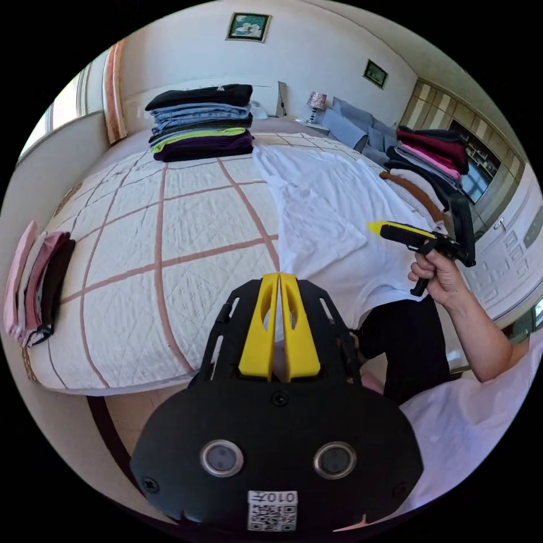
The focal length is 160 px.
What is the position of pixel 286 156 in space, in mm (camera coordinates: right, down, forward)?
(45, -417, 456)

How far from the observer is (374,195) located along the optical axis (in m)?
0.399

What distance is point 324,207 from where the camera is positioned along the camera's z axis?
30.7cm

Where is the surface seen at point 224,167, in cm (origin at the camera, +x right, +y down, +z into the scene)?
(-13.4, -29.9, 36.3)

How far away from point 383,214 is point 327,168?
250mm

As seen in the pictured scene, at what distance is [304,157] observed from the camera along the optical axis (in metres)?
0.479

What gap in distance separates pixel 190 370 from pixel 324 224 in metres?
0.321

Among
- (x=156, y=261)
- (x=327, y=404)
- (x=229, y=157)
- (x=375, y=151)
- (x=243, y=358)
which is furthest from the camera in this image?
(x=375, y=151)

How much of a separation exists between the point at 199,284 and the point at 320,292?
15.8cm

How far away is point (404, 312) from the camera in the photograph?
0.284 m

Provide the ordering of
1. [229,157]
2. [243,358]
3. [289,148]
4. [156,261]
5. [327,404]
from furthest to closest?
1. [289,148]
2. [229,157]
3. [156,261]
4. [243,358]
5. [327,404]

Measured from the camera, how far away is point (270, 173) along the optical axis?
0.362 m

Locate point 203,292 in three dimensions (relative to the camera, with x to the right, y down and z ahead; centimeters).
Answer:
(-9.0, 2.0, 19.1)

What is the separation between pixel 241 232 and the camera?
24.3 centimetres

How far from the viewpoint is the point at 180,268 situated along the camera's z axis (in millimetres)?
198

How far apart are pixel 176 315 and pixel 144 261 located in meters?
0.103

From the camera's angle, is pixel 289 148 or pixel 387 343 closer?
pixel 387 343

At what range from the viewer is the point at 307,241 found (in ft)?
0.796

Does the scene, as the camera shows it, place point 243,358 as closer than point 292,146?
Yes

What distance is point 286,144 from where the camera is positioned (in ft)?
1.833

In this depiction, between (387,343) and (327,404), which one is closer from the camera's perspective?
(327,404)

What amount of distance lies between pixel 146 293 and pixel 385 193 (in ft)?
2.333

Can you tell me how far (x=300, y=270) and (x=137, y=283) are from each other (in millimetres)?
238
